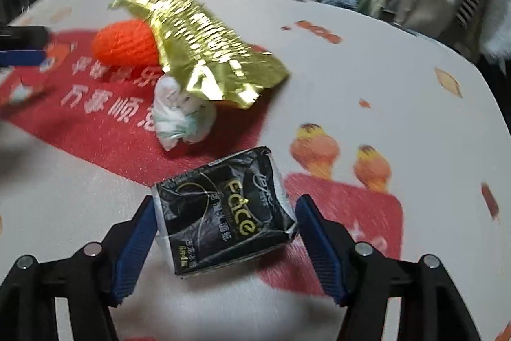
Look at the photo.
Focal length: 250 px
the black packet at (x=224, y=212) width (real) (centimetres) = 5.8
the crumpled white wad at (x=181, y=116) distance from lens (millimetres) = 160
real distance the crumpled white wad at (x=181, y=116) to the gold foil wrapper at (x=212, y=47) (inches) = 2.0
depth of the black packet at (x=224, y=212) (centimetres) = 10.8
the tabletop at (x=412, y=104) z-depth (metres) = 0.202
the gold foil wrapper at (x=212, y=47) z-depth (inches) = 6.4
